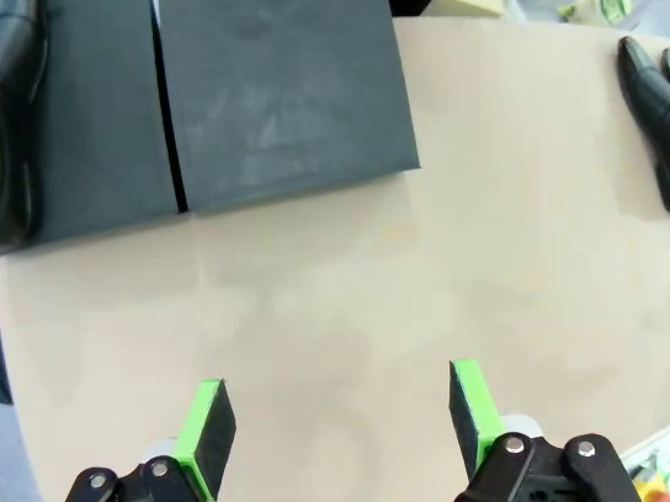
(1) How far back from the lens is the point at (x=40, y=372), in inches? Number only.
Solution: 15.4
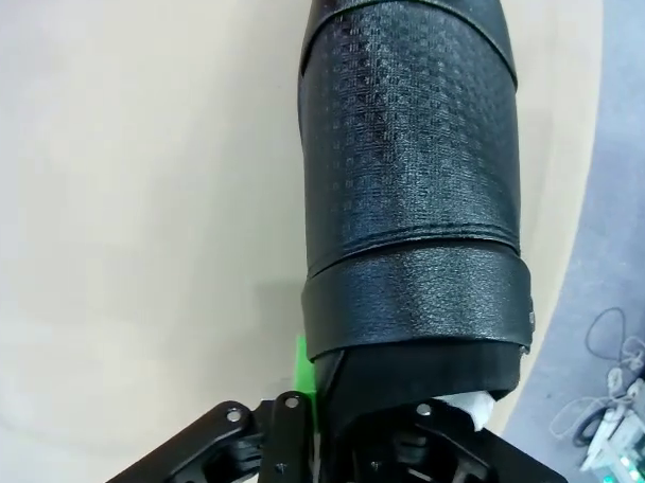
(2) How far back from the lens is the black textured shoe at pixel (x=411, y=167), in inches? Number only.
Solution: 3.8
